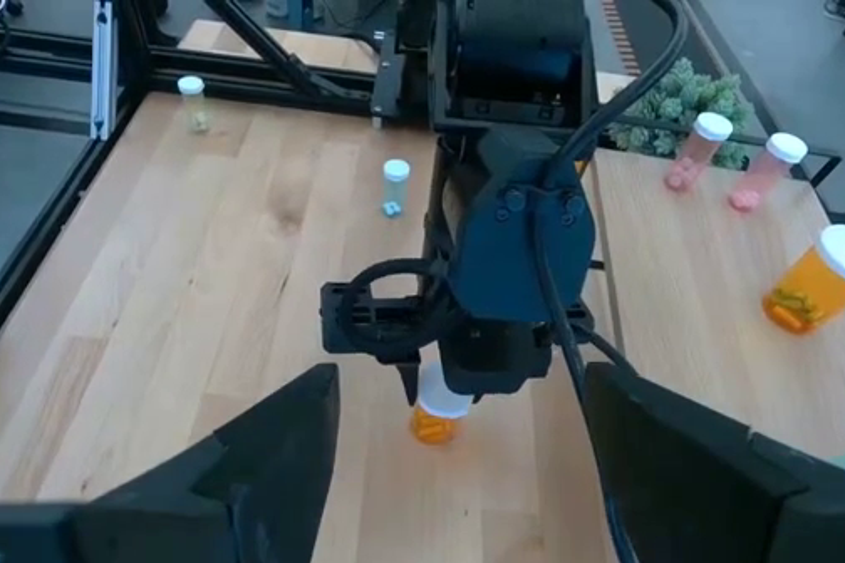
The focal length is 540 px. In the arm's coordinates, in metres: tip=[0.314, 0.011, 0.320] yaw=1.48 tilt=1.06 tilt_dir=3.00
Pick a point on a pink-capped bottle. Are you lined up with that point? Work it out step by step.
Pink-capped bottle: pixel (713, 128)
Where the gripper would land, going straight down: below the picture
Offset right in the picture: about 0.229 m
Offset up in the picture: about 0.310 m
Picture right, in the arm's axes = (cos(yaw), sin(yaw)) = (cos(1.48), sin(1.48)) = (0.091, 0.996)
Picture up, in the arm's axes = (-sin(yaw), cos(yaw)) = (-0.996, 0.091)
Move = offset right * picture right + offset up * picture up = 0.229 * (0.091, 0.996) + 0.310 * (-0.996, 0.091) = (-0.288, 0.256) m
Target = tip + move = (0.314, 0.011) + (-0.288, 0.256) = (0.026, 0.267) m
Length of the move = sqrt((-0.288)^2 + 0.256^2) = 0.385 m
Lined up (within 0.02 m)? 0.385 >= 0.02, so no
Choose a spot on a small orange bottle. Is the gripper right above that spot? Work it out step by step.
Small orange bottle: pixel (441, 408)
Where the gripper would land, going straight down: below the picture
Offset right in the picture: about 0.034 m
Offset up in the picture: about 0.141 m
Picture right, in the arm's axes = (cos(yaw), sin(yaw)) = (cos(1.48), sin(1.48)) = (0.091, 0.996)
Picture up, in the arm's axes = (-sin(yaw), cos(yaw)) = (-0.996, 0.091)
Move = offset right * picture right + offset up * picture up = 0.034 * (0.091, 0.996) + 0.141 * (-0.996, 0.091) = (-0.137, 0.047) m
Target = tip + move = (0.314, 0.011) + (-0.137, 0.047) = (0.177, 0.058) m
Length of the move = sqrt((-0.137)^2 + 0.047^2) = 0.145 m
Lined up (within 0.02 m)? 0.145 >= 0.02, so no
